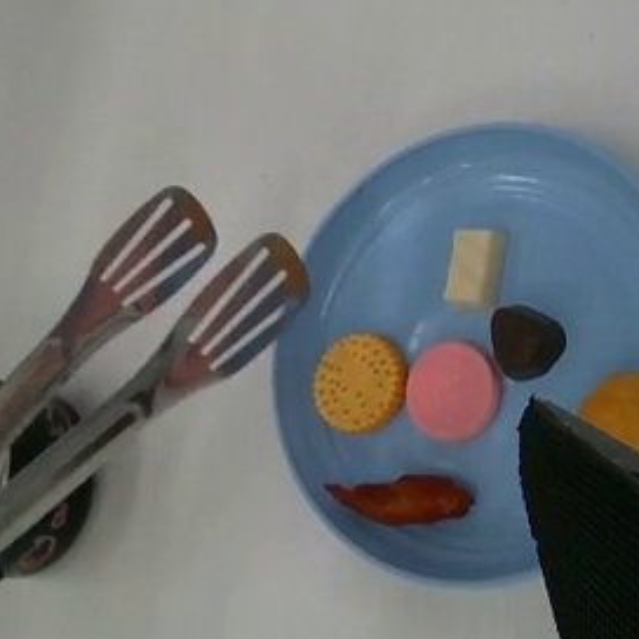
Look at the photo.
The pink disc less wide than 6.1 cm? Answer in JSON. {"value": true}
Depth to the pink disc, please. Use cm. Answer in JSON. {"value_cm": 40.3}
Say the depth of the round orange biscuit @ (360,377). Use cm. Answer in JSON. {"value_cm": 43.2}
